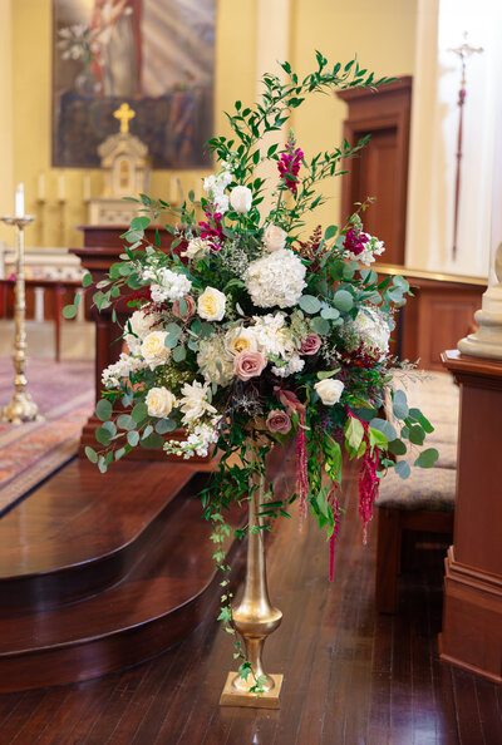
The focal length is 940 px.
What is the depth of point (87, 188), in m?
12.352
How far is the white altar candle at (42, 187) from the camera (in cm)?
1257.0
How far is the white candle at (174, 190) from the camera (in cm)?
1237.1
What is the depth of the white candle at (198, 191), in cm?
1231.2
